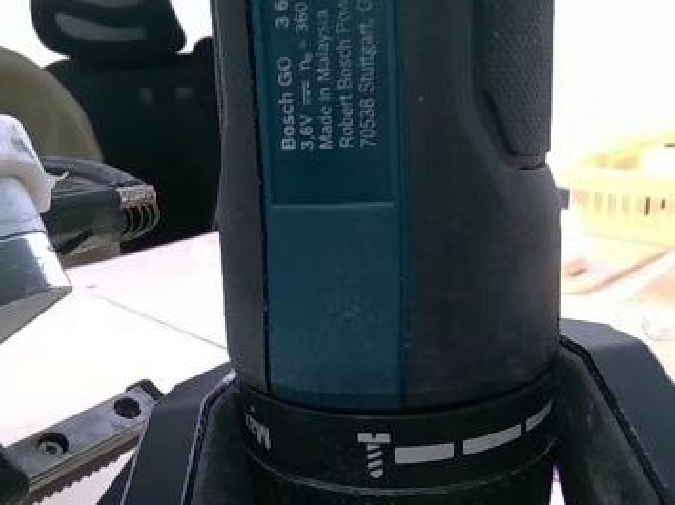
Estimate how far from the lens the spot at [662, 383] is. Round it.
about 7cm
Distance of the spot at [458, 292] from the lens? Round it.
about 7cm
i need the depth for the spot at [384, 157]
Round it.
about 7cm
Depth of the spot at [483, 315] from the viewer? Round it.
about 7cm
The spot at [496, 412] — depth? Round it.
about 7cm
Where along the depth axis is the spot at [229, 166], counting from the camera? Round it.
about 8cm
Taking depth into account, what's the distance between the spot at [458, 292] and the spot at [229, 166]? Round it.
about 3cm
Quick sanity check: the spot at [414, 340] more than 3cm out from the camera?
yes
